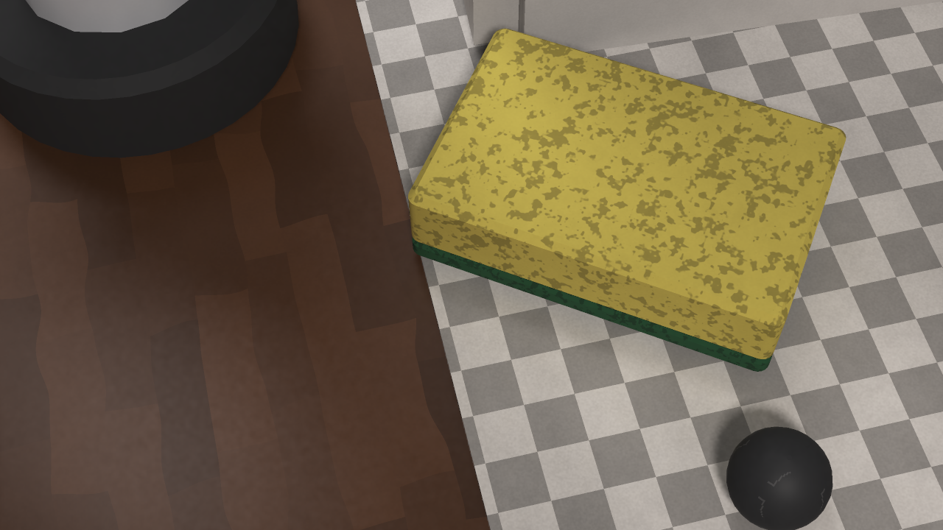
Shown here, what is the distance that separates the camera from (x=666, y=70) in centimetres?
40.6

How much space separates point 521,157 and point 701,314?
0.064m

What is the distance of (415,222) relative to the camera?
0.356 metres

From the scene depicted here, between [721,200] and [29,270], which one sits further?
[29,270]

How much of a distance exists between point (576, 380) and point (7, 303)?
16.0cm

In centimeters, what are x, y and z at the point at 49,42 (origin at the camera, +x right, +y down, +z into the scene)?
(-12.0, -6.3, 37.2)

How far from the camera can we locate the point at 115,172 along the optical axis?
390mm

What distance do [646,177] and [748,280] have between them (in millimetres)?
40

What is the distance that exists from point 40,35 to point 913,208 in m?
0.255

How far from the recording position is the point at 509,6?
0.396m

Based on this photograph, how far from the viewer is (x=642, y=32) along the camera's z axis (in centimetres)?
40.7

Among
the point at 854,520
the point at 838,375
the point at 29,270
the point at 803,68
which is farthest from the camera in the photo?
the point at 803,68

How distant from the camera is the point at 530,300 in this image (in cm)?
36.2

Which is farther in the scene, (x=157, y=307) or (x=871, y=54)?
(x=871, y=54)

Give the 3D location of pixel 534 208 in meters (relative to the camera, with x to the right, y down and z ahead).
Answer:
(0.017, -0.015, 0.345)

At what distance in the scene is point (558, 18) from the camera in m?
0.395

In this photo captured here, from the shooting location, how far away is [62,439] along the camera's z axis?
1.130 ft

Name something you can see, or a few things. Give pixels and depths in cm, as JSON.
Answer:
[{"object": "ball", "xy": [779, 478], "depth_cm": 30.7}]
